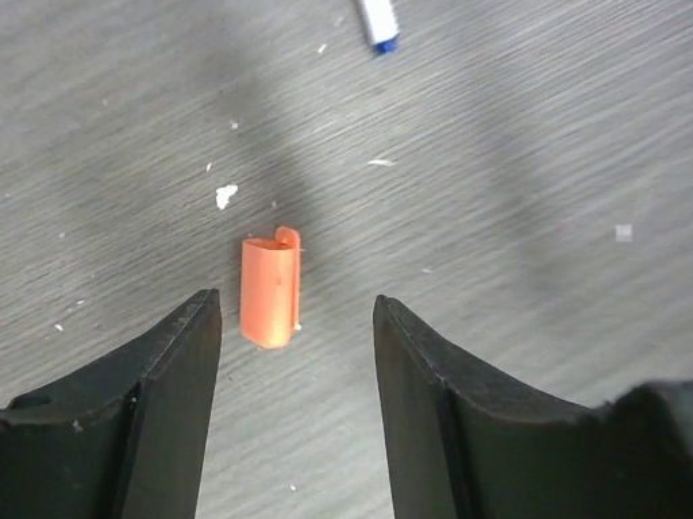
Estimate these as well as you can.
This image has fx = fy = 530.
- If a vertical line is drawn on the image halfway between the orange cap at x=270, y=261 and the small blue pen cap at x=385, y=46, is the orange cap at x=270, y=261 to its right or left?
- Left
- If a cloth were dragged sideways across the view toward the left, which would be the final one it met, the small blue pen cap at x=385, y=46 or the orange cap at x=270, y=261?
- The orange cap
